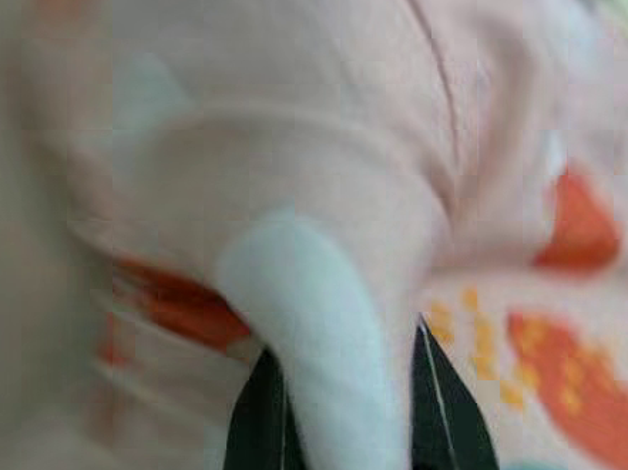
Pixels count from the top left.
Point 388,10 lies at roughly 0.098 m from the camera.
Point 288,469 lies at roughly 0.066 m from the camera.
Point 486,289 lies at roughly 0.115 m from the camera.
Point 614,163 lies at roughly 0.141 m from the camera.
